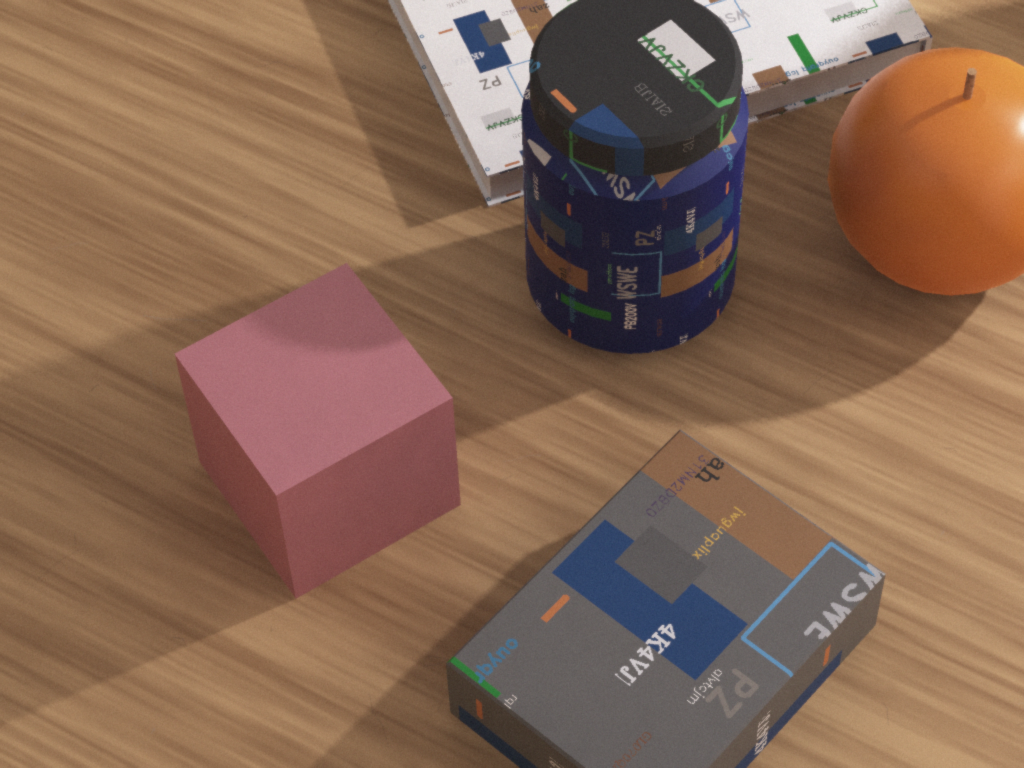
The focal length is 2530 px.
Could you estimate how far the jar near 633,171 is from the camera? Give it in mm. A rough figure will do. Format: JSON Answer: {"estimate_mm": 648}
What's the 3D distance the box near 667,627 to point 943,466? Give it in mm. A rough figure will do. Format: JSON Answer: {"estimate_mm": 106}
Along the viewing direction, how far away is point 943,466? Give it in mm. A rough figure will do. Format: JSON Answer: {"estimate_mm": 694}
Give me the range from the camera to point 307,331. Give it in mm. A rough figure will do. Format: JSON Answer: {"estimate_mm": 660}
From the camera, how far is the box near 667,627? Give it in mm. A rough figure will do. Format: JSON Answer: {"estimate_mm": 636}
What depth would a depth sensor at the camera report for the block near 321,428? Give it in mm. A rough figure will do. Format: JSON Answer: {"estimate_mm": 643}
